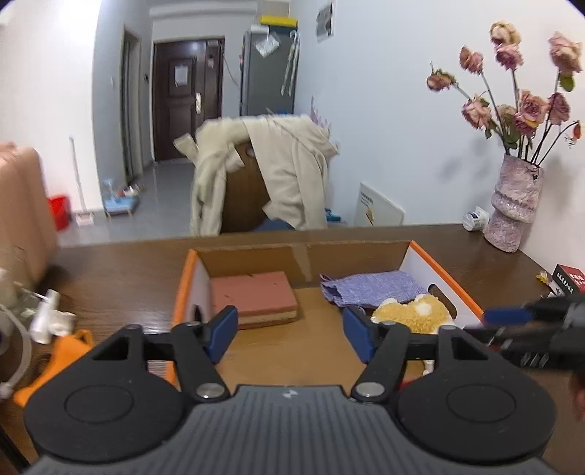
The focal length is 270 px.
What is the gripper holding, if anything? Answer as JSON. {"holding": null}
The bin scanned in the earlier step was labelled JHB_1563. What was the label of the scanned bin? The scanned bin was labelled JHB_1563.
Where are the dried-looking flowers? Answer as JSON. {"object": "flowers", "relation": "in", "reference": "vase"}
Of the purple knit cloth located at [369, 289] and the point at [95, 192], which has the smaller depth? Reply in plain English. The purple knit cloth located at [369, 289] is closer.
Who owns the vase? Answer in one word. Unknown
